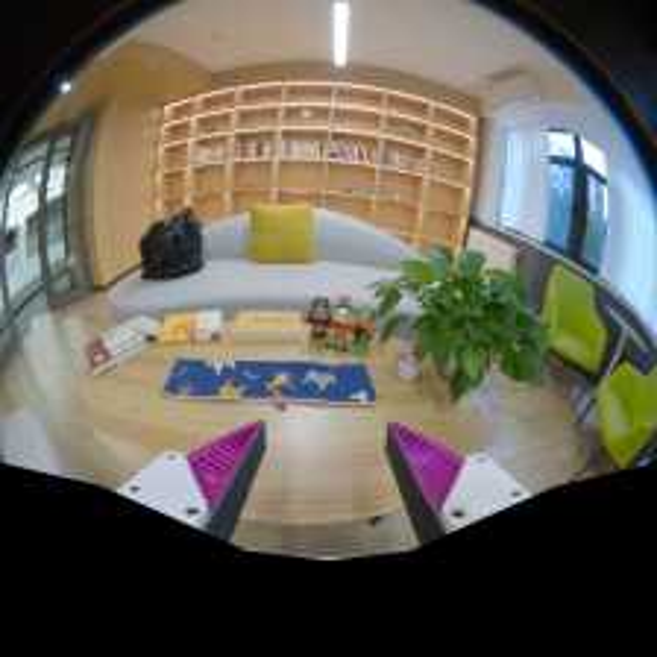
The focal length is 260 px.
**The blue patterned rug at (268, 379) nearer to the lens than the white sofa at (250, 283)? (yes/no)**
yes

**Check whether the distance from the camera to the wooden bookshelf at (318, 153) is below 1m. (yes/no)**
no

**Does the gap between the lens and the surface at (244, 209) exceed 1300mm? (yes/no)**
yes

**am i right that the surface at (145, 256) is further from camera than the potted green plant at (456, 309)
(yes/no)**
yes

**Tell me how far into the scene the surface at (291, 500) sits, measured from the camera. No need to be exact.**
34cm

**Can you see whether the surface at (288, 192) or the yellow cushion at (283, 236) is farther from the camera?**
the surface at (288, 192)

